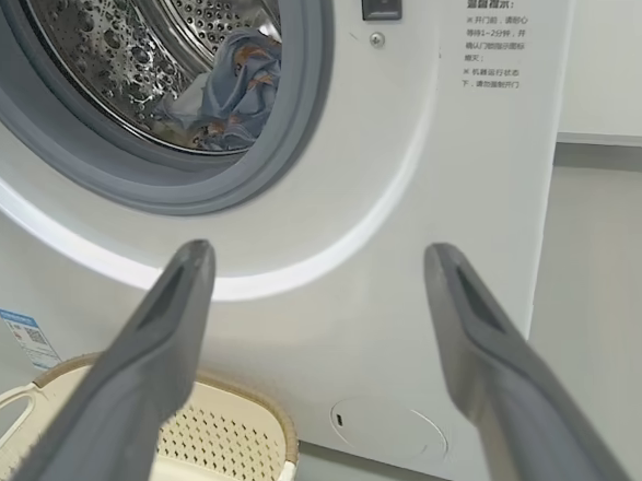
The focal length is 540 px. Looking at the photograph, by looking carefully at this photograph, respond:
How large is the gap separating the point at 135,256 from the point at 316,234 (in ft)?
0.605

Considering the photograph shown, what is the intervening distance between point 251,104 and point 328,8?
212mm

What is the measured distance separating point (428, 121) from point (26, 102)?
1.052 ft

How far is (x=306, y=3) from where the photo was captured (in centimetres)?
28.4

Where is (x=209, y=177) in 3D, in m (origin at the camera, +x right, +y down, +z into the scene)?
(-0.084, -0.046, 0.393)

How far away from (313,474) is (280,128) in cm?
36.7

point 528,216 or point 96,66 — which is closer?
point 528,216

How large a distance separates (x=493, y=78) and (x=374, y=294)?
17.5 centimetres

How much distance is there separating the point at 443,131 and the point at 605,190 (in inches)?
27.77

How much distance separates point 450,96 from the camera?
10.91 inches

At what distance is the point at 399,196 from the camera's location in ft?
1.069

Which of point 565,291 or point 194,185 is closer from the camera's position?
point 194,185

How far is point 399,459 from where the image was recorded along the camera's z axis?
510 mm

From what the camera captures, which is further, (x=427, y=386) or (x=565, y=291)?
(x=565, y=291)

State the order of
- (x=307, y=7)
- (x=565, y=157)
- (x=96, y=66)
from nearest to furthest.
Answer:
(x=307, y=7), (x=96, y=66), (x=565, y=157)

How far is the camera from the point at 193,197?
0.403m

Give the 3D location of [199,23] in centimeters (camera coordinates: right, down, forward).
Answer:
(-15.8, -27.9, 66.9)

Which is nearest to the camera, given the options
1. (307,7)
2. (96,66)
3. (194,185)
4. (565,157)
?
(307,7)

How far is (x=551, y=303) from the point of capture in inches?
27.48

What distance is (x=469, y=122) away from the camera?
28.3 cm

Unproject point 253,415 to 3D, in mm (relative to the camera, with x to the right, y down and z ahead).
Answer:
(-60, 152, 475)

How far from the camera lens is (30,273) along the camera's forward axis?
1.664ft

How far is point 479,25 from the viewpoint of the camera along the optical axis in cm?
25.0
